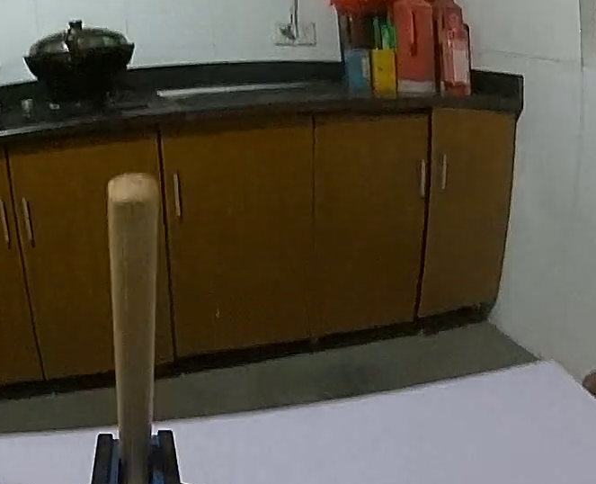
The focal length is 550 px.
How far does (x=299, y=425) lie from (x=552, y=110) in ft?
5.120

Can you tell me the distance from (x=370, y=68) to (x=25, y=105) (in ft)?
3.820

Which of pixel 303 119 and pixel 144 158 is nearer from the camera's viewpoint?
pixel 144 158

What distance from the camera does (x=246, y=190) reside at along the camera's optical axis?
1483 mm

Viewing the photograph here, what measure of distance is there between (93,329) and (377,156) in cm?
94.7

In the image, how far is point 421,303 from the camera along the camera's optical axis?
184.1 cm

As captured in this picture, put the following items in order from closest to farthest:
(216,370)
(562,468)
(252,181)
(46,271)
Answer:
(562,468) → (46,271) → (252,181) → (216,370)

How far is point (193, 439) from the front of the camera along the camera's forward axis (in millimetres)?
407

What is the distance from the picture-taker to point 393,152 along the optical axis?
5.320 ft

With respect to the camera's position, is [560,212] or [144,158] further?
[560,212]

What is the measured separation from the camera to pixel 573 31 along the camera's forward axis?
146.5 centimetres

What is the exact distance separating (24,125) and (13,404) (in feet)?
2.613

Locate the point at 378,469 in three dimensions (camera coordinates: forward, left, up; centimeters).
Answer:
(39.1, -6.8, -16.5)

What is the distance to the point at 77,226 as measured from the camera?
133.3 cm

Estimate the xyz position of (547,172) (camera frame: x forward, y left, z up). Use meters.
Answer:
(1.682, -0.833, 0.241)

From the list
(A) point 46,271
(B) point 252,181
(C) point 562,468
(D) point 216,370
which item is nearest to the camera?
(C) point 562,468

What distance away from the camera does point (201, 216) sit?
1456 millimetres

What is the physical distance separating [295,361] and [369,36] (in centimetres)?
119.2

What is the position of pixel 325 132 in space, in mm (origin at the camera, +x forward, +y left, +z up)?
(1523, -86, 300)

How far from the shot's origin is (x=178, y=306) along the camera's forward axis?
4.962 feet

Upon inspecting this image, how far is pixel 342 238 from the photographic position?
164.0 cm

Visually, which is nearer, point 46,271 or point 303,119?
point 46,271

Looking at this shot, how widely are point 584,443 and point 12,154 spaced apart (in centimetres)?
129.6
